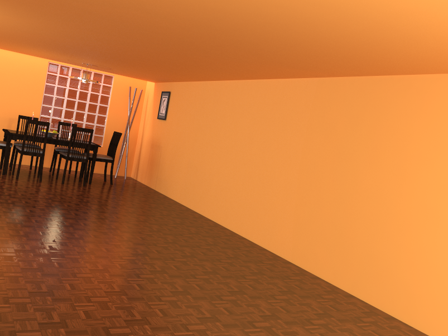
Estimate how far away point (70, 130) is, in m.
7.244
